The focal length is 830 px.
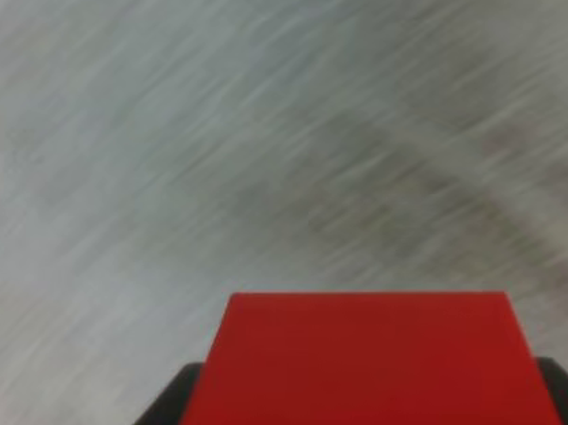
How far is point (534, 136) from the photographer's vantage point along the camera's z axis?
281 millimetres

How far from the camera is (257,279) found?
29.2 cm

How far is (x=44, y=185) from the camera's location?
291 millimetres

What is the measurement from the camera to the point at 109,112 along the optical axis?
0.287m

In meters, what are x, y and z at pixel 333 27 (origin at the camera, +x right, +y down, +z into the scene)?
(0.017, -0.063, 0.280)

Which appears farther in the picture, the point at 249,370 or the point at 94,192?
the point at 94,192

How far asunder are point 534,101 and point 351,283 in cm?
8.9

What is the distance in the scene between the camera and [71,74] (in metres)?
0.286

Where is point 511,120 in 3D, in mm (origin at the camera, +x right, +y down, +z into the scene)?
(78, -32, 281)

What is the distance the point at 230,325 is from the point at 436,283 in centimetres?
19.1

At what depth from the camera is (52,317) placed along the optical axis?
0.973 feet

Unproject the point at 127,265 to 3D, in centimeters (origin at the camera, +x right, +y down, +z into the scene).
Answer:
(-5.5, 1.8, 29.3)

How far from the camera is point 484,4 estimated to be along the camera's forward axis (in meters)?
0.276

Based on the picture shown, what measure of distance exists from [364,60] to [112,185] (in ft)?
0.320

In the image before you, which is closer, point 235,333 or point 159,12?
point 235,333

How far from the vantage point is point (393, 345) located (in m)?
0.102

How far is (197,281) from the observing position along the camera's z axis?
293 mm

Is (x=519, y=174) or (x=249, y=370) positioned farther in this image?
(x=519, y=174)

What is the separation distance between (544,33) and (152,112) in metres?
0.136

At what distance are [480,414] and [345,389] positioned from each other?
0.015 metres

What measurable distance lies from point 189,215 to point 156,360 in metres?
0.053
